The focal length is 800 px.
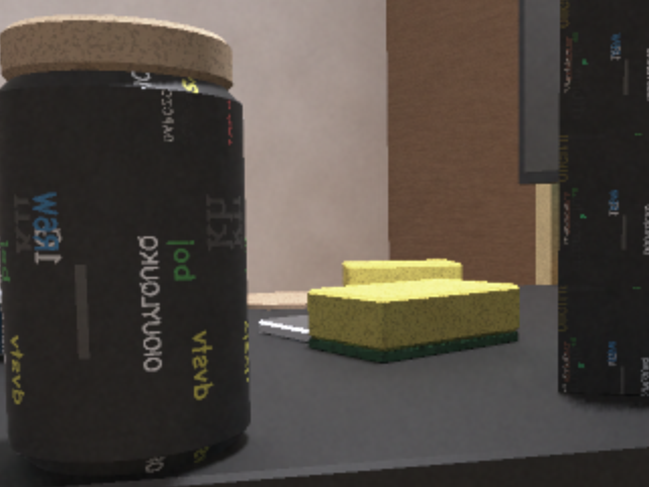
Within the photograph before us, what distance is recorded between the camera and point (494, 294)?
44.5 centimetres

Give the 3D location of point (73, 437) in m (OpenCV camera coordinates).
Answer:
(-0.070, 0.055, 0.234)

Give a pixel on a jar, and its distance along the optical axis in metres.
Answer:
[120,243], 0.231 metres

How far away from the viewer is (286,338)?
0.491 meters

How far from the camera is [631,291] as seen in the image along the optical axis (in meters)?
0.313

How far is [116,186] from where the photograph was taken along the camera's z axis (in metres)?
0.231

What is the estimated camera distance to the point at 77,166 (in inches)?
9.07

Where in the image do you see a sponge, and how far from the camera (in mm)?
[411,318], 410 mm

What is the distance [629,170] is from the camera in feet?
1.023

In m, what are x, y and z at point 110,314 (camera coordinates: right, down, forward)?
(-0.059, 0.020, 0.232)

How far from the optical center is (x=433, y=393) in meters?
0.332

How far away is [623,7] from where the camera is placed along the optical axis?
0.310 metres
